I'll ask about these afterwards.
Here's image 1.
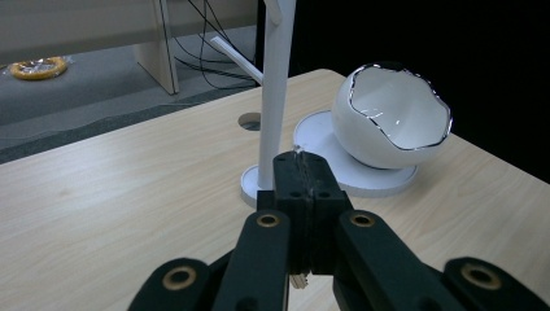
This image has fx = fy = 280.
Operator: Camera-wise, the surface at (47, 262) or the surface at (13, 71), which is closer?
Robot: surface at (47, 262)
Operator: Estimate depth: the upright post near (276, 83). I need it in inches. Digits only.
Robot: 8.5
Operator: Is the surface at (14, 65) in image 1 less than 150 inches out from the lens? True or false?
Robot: true
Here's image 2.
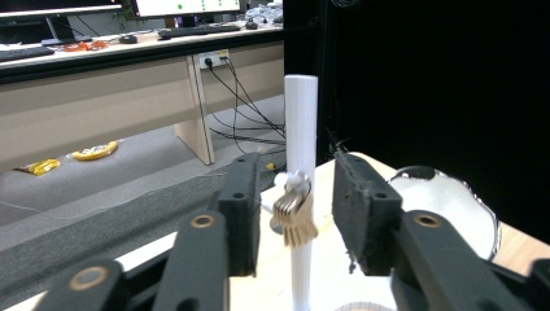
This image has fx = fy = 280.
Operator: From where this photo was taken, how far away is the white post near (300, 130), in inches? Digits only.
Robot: 6.8
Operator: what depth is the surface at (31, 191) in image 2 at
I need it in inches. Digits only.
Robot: 58.7
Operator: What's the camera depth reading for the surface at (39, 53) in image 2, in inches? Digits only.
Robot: 42.4
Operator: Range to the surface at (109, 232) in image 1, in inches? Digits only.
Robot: 10.5
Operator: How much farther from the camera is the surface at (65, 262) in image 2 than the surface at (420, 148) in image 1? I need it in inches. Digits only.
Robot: 32.0
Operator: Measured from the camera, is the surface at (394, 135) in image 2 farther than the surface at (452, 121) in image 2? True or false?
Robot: true
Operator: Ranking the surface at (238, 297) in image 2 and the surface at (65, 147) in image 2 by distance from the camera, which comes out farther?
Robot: surface at (65, 147) in image 2
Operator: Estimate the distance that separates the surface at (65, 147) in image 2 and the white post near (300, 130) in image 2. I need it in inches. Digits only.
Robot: 52.0
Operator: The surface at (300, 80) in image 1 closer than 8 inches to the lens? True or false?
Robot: false
